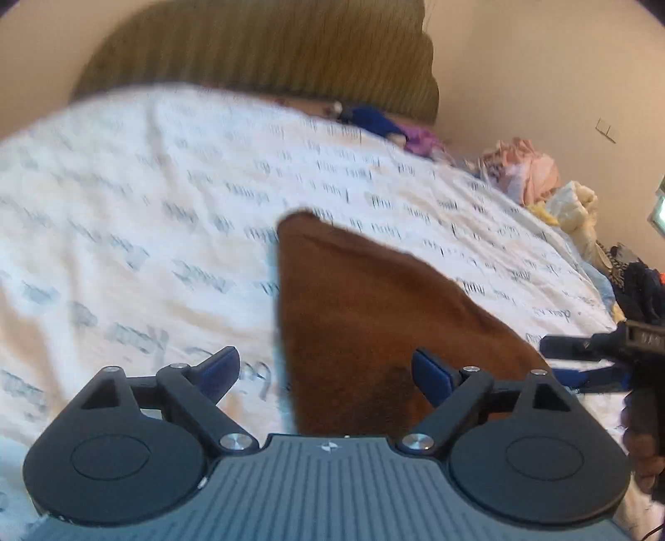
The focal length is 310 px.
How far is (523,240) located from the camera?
49.8 centimetres

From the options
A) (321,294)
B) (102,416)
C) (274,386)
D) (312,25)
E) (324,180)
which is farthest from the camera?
(312,25)

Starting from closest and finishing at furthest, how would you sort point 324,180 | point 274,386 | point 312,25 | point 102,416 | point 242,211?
point 102,416 < point 274,386 < point 242,211 < point 324,180 < point 312,25

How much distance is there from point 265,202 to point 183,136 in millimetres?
163

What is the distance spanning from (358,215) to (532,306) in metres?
0.26

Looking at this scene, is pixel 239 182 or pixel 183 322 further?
pixel 239 182

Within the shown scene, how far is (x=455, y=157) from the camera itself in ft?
3.98

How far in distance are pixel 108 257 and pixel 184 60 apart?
0.84 metres

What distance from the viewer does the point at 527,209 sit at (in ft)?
2.25

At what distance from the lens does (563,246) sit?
500mm

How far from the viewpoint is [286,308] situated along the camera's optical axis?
19.6cm

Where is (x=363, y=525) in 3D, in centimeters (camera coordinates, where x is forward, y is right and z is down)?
(4.0, 0.6, 4.0)

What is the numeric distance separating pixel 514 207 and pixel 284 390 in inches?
24.32

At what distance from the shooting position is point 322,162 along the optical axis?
419 millimetres

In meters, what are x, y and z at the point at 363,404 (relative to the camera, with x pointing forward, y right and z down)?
(0.151, 0.019, 0.062)

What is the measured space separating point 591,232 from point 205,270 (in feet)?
3.05

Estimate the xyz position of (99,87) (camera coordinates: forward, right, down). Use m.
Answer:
(0.533, -0.603, -0.522)

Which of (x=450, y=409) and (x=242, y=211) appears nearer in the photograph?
(x=450, y=409)

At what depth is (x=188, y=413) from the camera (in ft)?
0.23

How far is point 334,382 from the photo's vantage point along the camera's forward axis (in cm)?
16.0

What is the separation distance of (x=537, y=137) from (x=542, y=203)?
4.088ft

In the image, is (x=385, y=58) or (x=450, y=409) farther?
(x=385, y=58)

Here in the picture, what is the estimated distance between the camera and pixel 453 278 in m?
0.32
